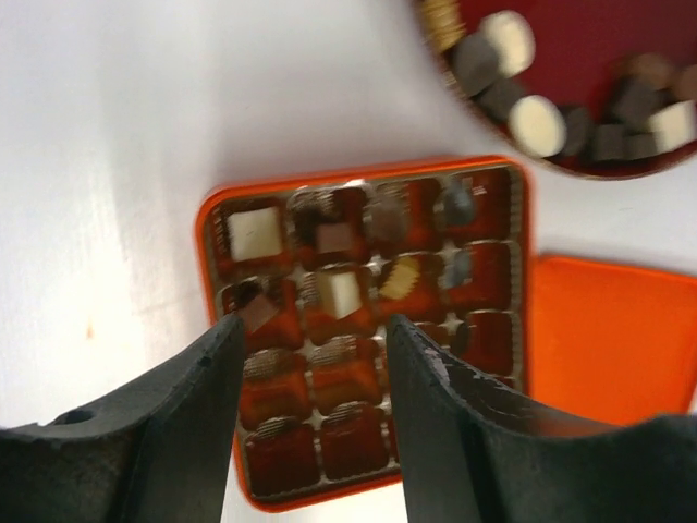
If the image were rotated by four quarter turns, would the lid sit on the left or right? right
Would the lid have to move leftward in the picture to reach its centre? yes
